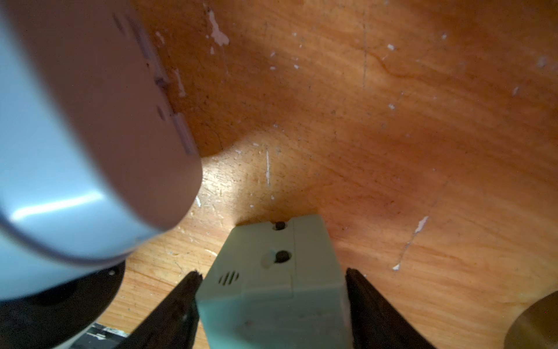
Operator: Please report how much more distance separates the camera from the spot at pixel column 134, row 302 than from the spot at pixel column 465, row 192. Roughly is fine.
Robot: 42 mm
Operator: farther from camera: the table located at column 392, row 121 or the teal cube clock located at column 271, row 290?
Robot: The table
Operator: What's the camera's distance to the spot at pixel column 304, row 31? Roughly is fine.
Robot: 101 mm
